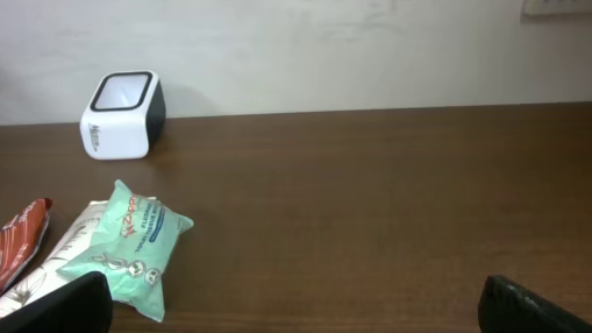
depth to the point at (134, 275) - 11.2 in.
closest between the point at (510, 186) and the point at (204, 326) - The point at (204, 326).
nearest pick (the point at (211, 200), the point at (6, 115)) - The point at (211, 200).
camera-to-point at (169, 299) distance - 12.3 in.
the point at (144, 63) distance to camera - 23.2 in.
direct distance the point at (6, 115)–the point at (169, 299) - 21.9 in.
